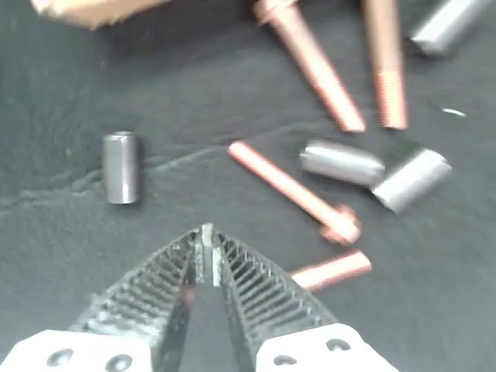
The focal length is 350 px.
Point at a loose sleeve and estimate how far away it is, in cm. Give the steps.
Pixel: (122, 167)
Edge pixels: (122, 131), (122, 204)
Size in the image = 204 − 131 = 73 px
True size ≈ 3.6 cm
Depth = focal length × true size / size in the image = 350 × 3.6 / 73 = 17.3 cm
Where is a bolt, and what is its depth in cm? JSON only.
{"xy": [293, 191], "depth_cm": 17.0}
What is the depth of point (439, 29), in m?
0.14
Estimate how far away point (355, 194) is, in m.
0.18
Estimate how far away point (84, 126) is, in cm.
16.6
